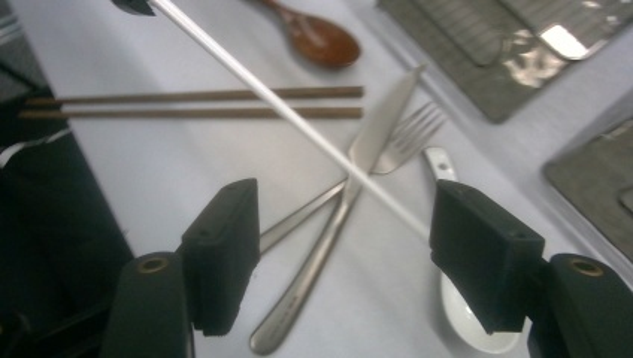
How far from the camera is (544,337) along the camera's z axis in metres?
0.064

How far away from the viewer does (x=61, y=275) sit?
24.9cm

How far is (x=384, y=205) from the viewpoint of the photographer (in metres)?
0.225

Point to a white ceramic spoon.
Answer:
[462,313]

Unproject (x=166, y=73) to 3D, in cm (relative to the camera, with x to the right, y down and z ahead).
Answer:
(-11.7, -8.2, 25.3)

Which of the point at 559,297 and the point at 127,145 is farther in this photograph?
the point at 127,145

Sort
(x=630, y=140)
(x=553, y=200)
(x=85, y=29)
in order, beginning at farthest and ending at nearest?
(x=85, y=29) > (x=553, y=200) > (x=630, y=140)

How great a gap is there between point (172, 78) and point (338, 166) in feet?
0.480

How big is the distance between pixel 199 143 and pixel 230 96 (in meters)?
0.043

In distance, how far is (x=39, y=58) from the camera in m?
0.252

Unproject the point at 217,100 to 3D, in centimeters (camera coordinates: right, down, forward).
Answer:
(-7.5, -6.0, 24.6)

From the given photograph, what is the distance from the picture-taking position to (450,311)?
191 millimetres

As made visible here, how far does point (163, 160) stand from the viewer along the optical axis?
0.230 meters

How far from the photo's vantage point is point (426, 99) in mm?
252

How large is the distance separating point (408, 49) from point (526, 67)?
0.317 ft

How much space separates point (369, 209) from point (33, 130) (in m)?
0.289

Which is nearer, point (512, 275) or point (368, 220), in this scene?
point (512, 275)

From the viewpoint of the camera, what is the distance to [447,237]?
0.093m
